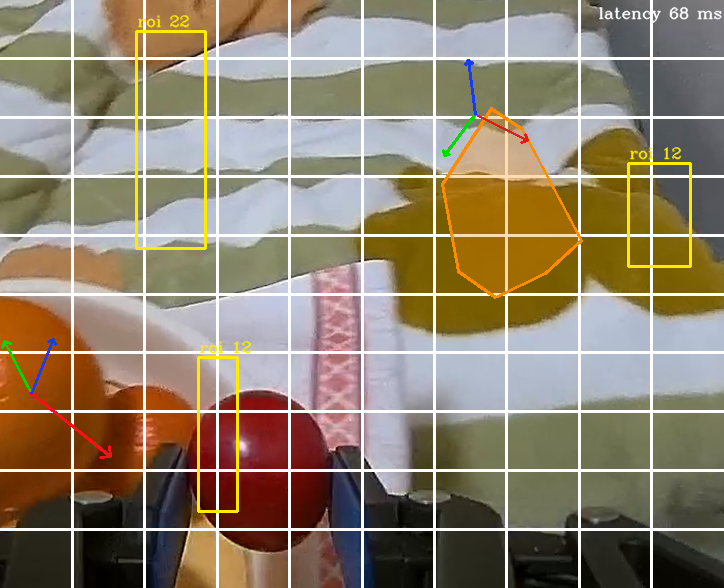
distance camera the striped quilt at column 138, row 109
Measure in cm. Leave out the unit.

67.0

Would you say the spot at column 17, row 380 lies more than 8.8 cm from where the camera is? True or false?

true

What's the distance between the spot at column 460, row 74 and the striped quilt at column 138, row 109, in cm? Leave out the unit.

29.1

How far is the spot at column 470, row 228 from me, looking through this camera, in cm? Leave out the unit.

44.7

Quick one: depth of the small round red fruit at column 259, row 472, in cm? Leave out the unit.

13.0

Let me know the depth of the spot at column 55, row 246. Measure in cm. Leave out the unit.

52.6

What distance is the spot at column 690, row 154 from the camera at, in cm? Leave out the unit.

85.1

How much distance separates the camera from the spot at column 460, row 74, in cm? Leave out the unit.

66.5

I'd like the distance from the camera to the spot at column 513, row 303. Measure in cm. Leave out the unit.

40.4

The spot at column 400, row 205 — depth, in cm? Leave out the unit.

50.1

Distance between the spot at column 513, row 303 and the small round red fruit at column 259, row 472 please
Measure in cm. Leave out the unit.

29.1

